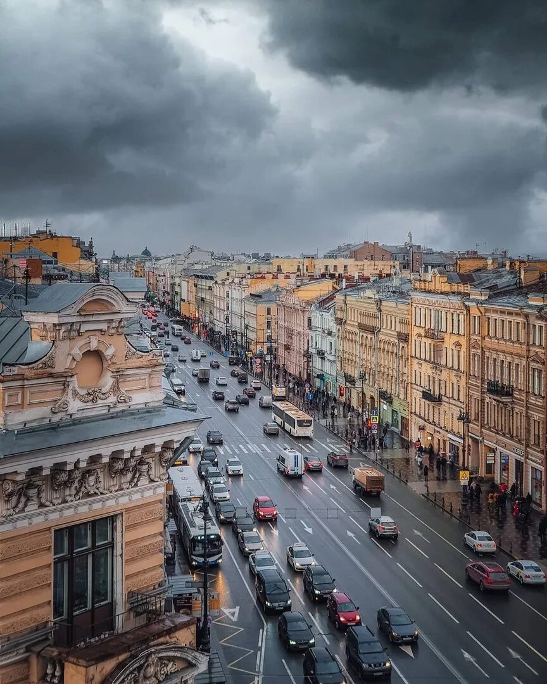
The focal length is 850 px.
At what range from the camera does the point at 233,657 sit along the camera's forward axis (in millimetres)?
32969

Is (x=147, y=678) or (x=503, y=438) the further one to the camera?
(x=503, y=438)

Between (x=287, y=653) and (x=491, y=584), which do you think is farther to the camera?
(x=491, y=584)

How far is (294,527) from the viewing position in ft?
167

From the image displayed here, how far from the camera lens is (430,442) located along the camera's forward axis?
242 ft

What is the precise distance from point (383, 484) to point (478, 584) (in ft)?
59.1

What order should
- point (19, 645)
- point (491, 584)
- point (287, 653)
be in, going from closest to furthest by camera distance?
point (19, 645) < point (287, 653) < point (491, 584)

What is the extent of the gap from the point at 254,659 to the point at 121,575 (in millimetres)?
17385

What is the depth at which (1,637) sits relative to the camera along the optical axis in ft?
50.1

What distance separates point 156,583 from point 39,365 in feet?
17.3

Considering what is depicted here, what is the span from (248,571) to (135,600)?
26.6 meters

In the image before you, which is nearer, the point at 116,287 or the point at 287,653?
the point at 116,287

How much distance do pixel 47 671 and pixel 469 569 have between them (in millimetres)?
29572

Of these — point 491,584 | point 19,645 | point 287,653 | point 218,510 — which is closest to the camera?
point 19,645

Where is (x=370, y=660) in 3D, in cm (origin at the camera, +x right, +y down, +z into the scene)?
(349, 1153, 3081)

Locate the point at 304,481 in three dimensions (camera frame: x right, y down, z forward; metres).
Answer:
(2.28, 10.33, 63.34)

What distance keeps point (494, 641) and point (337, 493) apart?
2573cm

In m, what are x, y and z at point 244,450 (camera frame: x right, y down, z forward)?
(-2.57, 9.46, 74.25)

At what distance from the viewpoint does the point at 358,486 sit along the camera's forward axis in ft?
195

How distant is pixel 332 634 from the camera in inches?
1383

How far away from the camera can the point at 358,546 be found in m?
47.1

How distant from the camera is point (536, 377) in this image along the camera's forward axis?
182 ft

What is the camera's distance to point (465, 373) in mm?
66375
